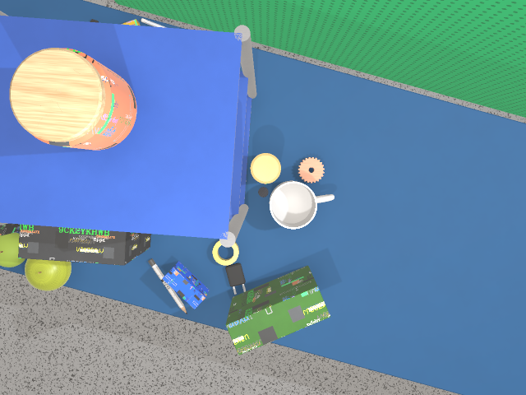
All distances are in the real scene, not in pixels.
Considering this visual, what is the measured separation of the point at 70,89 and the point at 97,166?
148 mm

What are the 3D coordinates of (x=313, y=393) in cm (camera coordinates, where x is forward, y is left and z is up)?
(208.5, -17.6, -68.2)

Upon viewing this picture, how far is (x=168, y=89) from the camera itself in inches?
25.34

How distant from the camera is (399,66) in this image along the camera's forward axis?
5.902 ft

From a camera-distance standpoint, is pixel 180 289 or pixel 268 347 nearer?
pixel 180 289

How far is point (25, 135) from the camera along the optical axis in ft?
2.121

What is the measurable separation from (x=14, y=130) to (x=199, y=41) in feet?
0.726

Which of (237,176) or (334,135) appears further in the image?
(334,135)

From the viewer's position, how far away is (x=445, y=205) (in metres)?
1.168

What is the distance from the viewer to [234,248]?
115.4 centimetres

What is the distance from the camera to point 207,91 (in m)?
0.644

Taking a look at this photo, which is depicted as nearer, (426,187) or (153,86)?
(153,86)

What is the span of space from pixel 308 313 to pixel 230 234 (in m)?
0.363

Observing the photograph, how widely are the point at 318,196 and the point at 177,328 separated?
111.2 centimetres

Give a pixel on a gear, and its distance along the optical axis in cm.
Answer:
(316, 172), 114.4 cm

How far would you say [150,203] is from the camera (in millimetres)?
650

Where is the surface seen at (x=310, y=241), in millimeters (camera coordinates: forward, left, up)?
(1172, -92, -86)

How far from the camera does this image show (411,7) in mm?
1248
